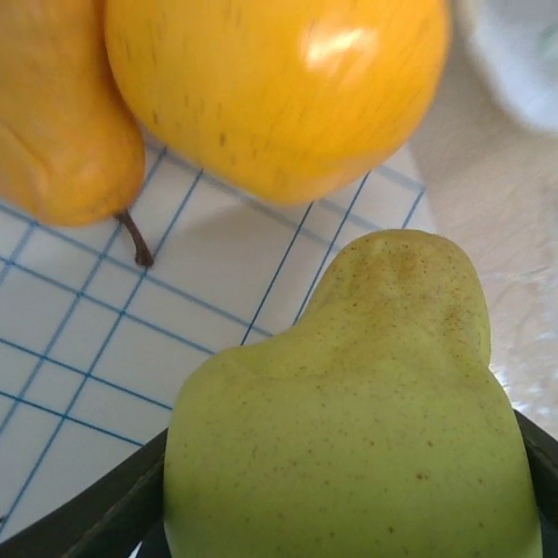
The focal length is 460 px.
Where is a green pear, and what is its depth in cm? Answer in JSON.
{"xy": [362, 420], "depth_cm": 7.0}
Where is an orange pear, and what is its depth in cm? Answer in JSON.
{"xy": [48, 116], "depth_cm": 9.3}
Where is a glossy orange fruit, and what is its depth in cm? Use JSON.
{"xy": [281, 81], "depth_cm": 8.3}
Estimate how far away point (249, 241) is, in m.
0.145
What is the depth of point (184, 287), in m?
0.138
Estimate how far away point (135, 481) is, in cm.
6.9
